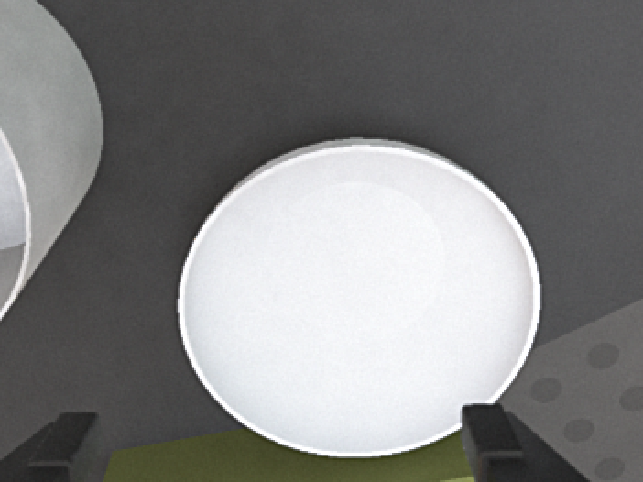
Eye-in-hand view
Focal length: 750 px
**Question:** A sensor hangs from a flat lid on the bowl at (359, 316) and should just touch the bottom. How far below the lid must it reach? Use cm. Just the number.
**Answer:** 3.0

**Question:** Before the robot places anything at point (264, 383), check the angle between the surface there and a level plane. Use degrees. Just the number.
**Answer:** 57

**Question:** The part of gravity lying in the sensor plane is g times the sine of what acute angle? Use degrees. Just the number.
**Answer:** 26

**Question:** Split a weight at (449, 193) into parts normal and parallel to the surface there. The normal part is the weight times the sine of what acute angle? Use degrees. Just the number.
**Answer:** 47

